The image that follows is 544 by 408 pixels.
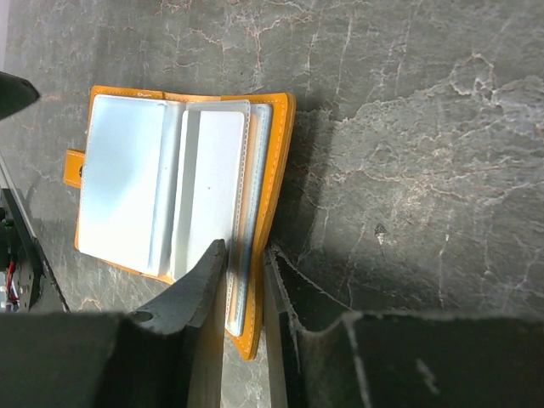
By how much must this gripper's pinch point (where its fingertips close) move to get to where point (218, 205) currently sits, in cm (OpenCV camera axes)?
(-1.2, -1.7, 0.6)

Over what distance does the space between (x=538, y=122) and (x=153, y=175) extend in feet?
0.51

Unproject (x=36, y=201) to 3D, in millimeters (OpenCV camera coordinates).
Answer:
(-272, -2, 404)

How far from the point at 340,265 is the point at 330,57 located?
0.248 feet

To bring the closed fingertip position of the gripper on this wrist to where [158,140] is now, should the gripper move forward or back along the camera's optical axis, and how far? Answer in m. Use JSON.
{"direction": "forward", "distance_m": 0.034}

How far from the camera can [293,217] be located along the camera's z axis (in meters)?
0.15

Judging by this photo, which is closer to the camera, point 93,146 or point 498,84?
point 498,84

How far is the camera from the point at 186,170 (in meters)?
0.17

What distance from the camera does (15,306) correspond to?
1.440 ft

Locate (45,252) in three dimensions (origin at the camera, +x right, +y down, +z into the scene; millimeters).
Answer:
(-245, 52, 380)

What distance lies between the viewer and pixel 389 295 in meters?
0.12

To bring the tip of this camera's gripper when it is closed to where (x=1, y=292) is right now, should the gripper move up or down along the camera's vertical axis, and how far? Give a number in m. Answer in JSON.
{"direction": "down", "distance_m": 0.120}

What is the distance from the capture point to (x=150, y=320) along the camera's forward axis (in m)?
0.07

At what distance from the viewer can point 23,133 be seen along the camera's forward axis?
0.45 metres

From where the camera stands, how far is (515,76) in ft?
0.32

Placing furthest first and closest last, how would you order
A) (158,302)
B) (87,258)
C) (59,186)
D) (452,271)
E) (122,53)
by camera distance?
(59,186) → (87,258) → (122,53) → (452,271) → (158,302)

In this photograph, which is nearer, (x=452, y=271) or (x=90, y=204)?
(x=452, y=271)

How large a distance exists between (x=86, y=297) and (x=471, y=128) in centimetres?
30.4

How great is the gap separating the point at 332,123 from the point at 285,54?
0.128 ft

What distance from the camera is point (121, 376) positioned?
3.6cm

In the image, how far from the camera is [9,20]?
49.6 cm

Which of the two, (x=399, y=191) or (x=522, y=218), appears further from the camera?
(x=399, y=191)

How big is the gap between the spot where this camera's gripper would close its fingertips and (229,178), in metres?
0.03

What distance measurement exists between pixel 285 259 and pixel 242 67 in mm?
95

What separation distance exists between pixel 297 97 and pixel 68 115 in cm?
27.3

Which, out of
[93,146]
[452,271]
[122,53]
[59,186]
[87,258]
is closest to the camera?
[452,271]

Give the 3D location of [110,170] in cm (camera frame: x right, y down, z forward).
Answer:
(-8.9, -1.9, 19.8)
